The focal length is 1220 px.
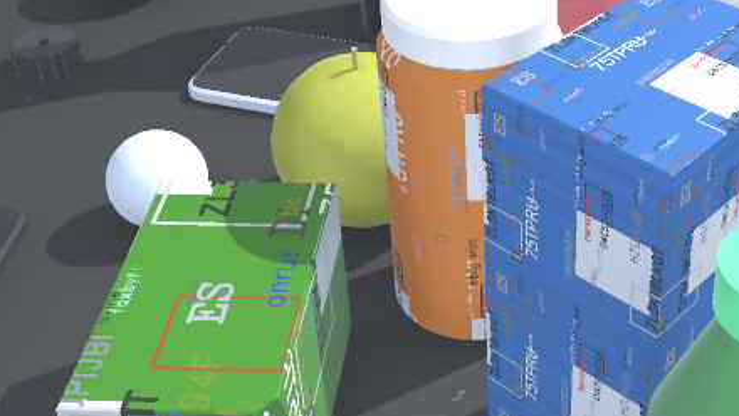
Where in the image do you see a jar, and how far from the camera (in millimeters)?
[439, 119], 424 millimeters

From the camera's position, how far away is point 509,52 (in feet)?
1.345

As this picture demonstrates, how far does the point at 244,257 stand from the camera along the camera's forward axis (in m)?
0.431

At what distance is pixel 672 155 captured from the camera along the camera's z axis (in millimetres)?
313

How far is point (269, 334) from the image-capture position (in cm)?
40.0

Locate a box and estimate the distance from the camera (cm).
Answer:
(630, 203), 32.3 cm

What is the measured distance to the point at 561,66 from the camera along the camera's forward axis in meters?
0.351

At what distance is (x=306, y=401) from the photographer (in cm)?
42.1

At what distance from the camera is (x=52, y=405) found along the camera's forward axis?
1.599ft
